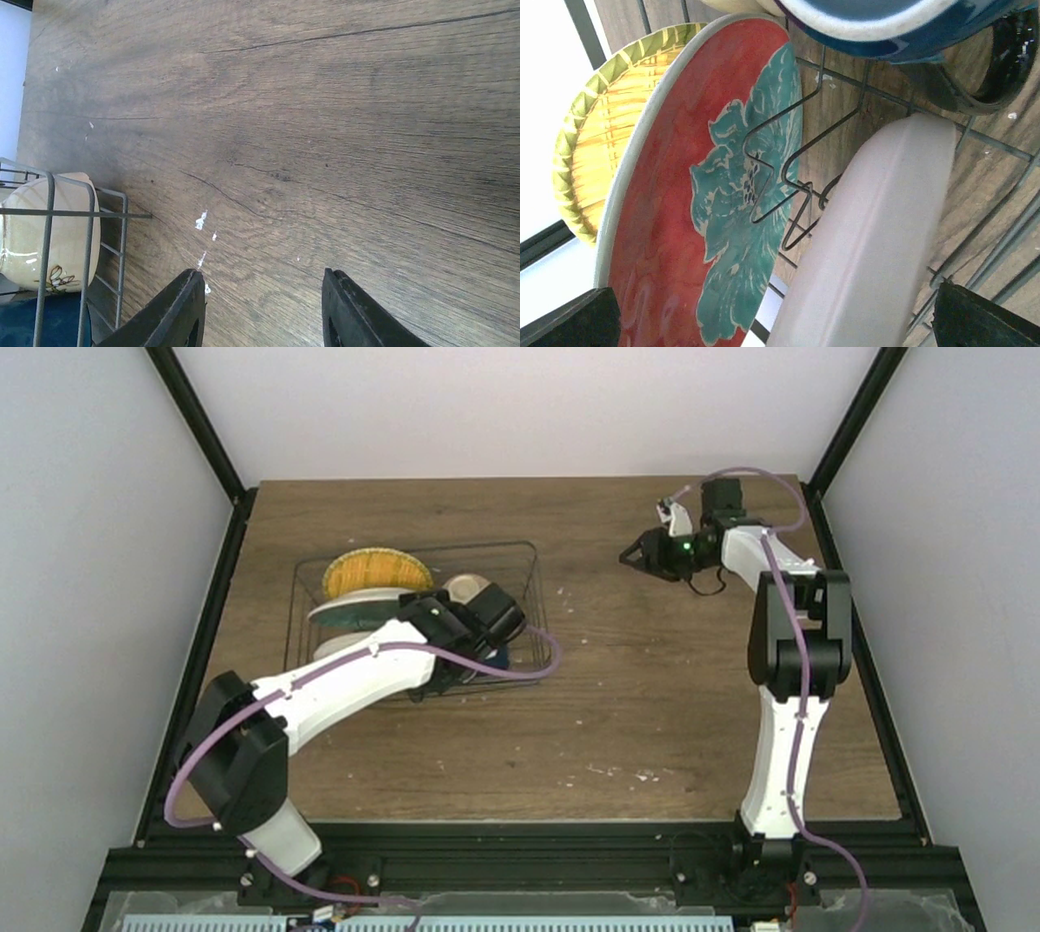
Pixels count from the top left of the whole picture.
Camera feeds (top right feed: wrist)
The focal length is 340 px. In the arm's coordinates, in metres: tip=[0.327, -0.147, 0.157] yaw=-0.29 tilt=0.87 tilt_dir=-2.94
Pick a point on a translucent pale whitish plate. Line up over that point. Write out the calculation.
Translucent pale whitish plate: pixel (867, 266)
Spot straight below the gripper: (990, 100)
Gap right in the image ≈ 0.014 m (measured parallel to the ground, though from here the point appears left of the landing spot)
Gap up in the image ≈ 0.018 m (measured parallel to the ground, though from here the point appears below the landing spot)
Image right, in the arm's axes = (cos(yaw), sin(yaw)) = (cos(-0.29), sin(-0.29)) = (0.958, -0.286)
Image up, in the arm's axes = (-sin(yaw), cos(yaw)) = (0.286, 0.958)
Move = gap right × image right + gap up × image up = 0.014 × (0.958, -0.286) + 0.018 × (0.286, 0.958) = (0.019, 0.013) m
New position = tip + move = (0.327, -0.147) + (0.019, 0.013) = (0.346, -0.134) m
Length of the move = √(0.019² + 0.013²) = 0.023 m
Lined up before the move (within 0.02 m)? 0.023 ≥ 0.02, so no
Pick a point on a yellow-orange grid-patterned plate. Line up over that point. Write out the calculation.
Yellow-orange grid-patterned plate: pixel (592, 167)
Spot straight below the gripper: (990, 100)
Gap right in the image ≈ -0.145 m
Gap up in the image ≈ -0.041 m
Image right, in the arm's axes = (cos(yaw), sin(yaw)) = (cos(-0.29), sin(-0.29)) = (0.958, -0.286)
Image up, in the arm's axes = (-sin(yaw), cos(yaw)) = (0.286, 0.958)
Move = gap right × image right + gap up × image up = -0.145 × (0.958, -0.286) + (-0.041) × (0.286, 0.958) = (-0.151, 0.002) m
New position = tip + move = (0.327, -0.147) + (-0.151, 0.002) = (0.176, -0.145) m
Length of the move = √((-0.151)² + 0.002²) = 0.151 m
Lined up before the move (within 0.02 m)? 0.151 ≥ 0.02, so no
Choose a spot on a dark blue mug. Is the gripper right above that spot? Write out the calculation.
Dark blue mug: pixel (884, 5)
Spot straight below the gripper: (990, 100)
Gap right in the image ≈ -0.010 m
Gap up in the image ≈ 0.066 m
Image right, in the arm's axes = (cos(yaw), sin(yaw)) = (cos(-0.29), sin(-0.29)) = (0.958, -0.286)
Image up, in the arm's axes = (-sin(yaw), cos(yaw)) = (0.286, 0.958)
Move = gap right × image right + gap up × image up = -0.010 × (0.958, -0.286) + 0.066 × (0.286, 0.958) = (0.009, 0.066) m
New position = tip + move = (0.327, -0.147) + (0.009, 0.066) = (0.336, -0.081) m
Length of the move = √(0.009² + 0.066²) = 0.067 m
Lined up (within 0.02 m)? 0.067 ≥ 0.02, so no
